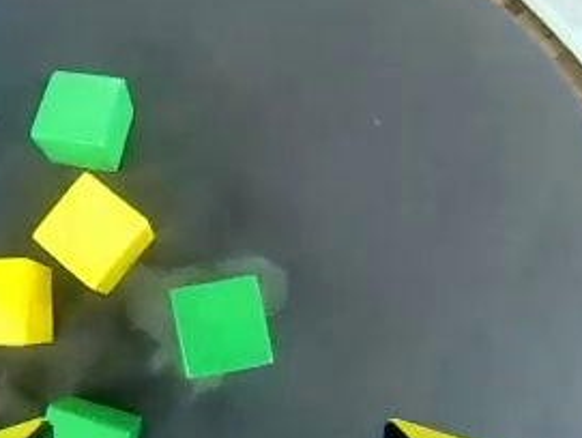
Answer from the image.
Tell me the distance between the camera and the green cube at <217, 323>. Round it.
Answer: Roughly 14 cm.
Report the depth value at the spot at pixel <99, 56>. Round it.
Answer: Estimated at 19 cm.
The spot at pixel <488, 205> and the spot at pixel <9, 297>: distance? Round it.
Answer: The distance is about 20 cm.
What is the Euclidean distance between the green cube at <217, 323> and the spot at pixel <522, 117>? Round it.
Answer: The distance is about 18 cm.
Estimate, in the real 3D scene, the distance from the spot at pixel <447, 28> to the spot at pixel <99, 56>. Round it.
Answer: About 17 cm, straight-line.
